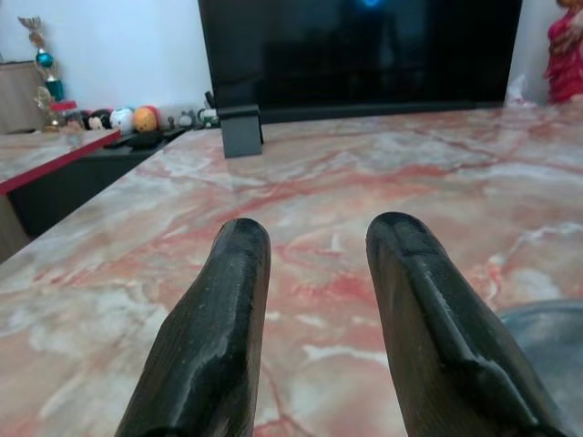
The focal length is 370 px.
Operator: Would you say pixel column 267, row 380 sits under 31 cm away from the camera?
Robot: yep
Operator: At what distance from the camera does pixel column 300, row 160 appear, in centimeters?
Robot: roughly 58.7 cm
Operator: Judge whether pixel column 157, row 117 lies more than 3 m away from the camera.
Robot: nope
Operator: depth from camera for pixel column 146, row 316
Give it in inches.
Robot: roughly 11.1 in
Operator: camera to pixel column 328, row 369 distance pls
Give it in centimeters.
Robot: roughly 22.2 cm
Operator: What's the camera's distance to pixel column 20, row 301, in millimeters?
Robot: roughly 314 mm
